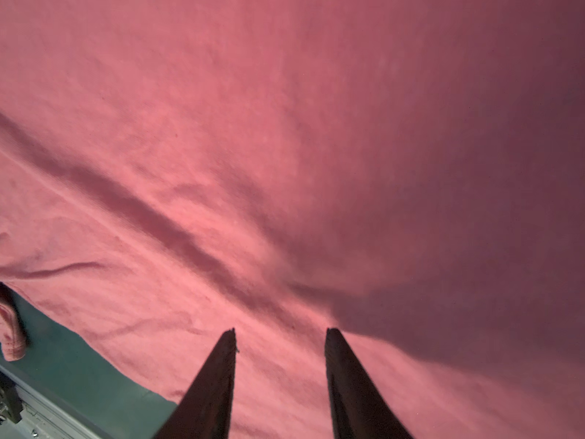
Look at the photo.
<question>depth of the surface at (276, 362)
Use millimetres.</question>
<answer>126 mm from the camera.</answer>
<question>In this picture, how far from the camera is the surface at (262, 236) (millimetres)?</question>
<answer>The surface at (262, 236) sits about 102 mm away.</answer>
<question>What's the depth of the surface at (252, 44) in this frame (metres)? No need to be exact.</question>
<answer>Roughly 0.08 m from the viewpoint.</answer>
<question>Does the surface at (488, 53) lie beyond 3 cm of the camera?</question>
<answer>Yes.</answer>
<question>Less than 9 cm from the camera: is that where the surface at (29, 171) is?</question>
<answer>No.</answer>
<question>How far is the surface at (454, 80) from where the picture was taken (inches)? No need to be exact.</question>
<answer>The depth is 3 in.</answer>
